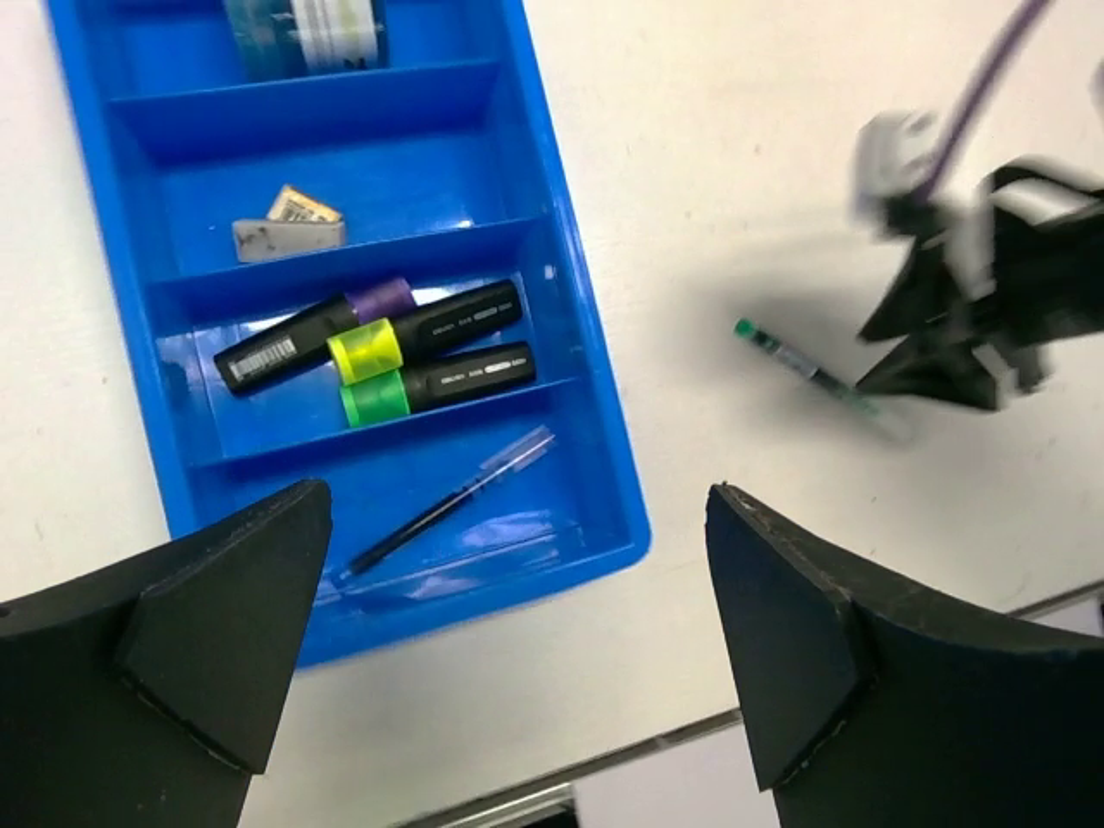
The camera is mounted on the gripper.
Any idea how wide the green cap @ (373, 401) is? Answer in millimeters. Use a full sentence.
The estimated width of the green cap @ (373, 401) is 31 millimeters.
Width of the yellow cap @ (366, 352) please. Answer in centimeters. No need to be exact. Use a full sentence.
Edge to edge, the yellow cap @ (366, 352) spans 3 centimeters.
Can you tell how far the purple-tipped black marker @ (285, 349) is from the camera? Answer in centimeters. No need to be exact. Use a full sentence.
The depth of the purple-tipped black marker @ (285, 349) is 34 centimeters.
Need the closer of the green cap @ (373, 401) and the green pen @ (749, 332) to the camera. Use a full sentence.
Of the green cap @ (373, 401) and the green pen @ (749, 332), the lower depth value goes to the green cap.
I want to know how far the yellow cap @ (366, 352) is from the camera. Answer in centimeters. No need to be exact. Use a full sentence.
The z-distance from the camera to the yellow cap @ (366, 352) is 34 centimeters.
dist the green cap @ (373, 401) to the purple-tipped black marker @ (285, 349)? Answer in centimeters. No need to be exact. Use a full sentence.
Measured in 3D, the distance from the green cap @ (373, 401) to the purple-tipped black marker @ (285, 349) is 5 centimeters.
